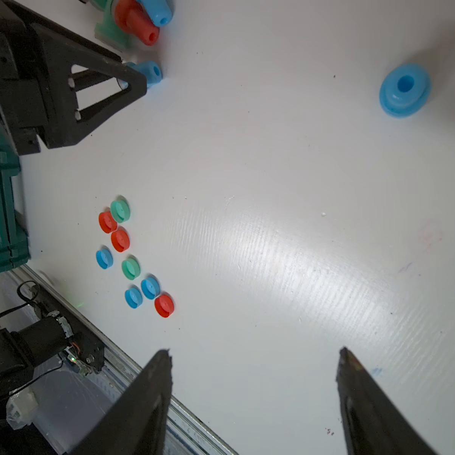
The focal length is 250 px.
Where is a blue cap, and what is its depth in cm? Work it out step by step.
Pixel: (405, 87)
Endpoints: (388, 74), (421, 107)
Span in pixels = sqrt((421 - 388)^2 + (107 - 74)^2) = 47 px
Actual span ≈ 2.6 cm
Distance from the camera = focal length * actual span / span in pixels = 250 * 2.6 / 47 = 13.8 cm
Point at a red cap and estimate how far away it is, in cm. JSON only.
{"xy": [107, 223], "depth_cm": 32.3}
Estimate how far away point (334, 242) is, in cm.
19.9
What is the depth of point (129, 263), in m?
0.32
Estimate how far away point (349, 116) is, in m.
0.17
